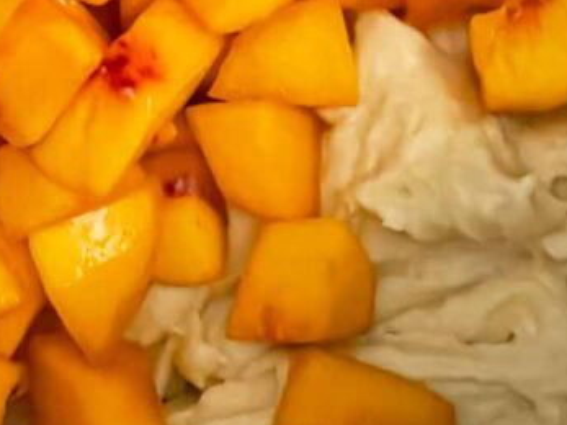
What is the depth value of the orange peach cube at (562, 41) (metres)? Leave out the unit.

0.420

What's the camera depth reading for the diced peach at (128, 98) (metres)? Leave out the unit.

0.422

Find the depth of the point at (339, 339). Report lengths in metres. Leave out the unit.

0.422

the depth at the point at (531, 244) (metres)? Leave out the unit.

0.421

Guess how far the point at (355, 192) is from the lens. Report lengths in metres. Leave out the unit.

0.428

